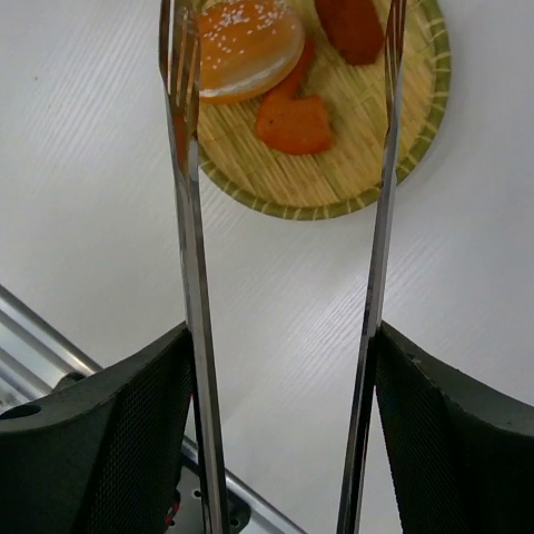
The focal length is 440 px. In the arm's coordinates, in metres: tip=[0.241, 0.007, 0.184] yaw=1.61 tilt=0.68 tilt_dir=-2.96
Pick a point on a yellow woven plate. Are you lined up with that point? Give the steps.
Yellow woven plate: pixel (335, 183)
Spot straight below the gripper: (311, 251)
Offset right in the image: about 0.017 m
Offset up in the image: about 0.049 m
Image right, in the arm's axes = (cos(yaw), sin(yaw)) = (cos(1.61), sin(1.61)) = (-0.039, 0.999)
Image up, in the arm's axes = (-sin(yaw), cos(yaw)) = (-0.999, -0.039)
Move = offset right * image right + offset up * image up = 0.017 * (-0.039, 0.999) + 0.049 * (-0.999, -0.039) = (-0.050, 0.015) m
Target = tip + move = (0.241, 0.007) + (-0.050, 0.015) = (0.191, 0.022) m
Distance to move = sqrt((-0.050)^2 + 0.015^2) = 0.052 m
Lined up (within 0.02 m)? 0.052 >= 0.02, so no
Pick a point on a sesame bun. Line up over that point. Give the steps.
Sesame bun: pixel (251, 38)
Spot straight below the gripper: (311, 251)
Offset right in the image: about -0.032 m
Offset up in the image: about 0.128 m
Image right, in the arm's axes = (cos(yaw), sin(yaw)) = (cos(1.61), sin(1.61)) = (-0.039, 0.999)
Image up, in the arm's axes = (-sin(yaw), cos(yaw)) = (-0.999, -0.039)
Move = offset right * image right + offset up * image up = -0.032 * (-0.039, 0.999) + 0.128 * (-0.999, -0.039) = (-0.127, -0.037) m
Target = tip + move = (0.241, 0.007) + (-0.127, -0.037) = (0.114, -0.030) m
Distance to move = sqrt((-0.127)^2 + (-0.037)^2) = 0.132 m
Lined up to begin with (within 0.02 m)? 0.132 >= 0.02, so no
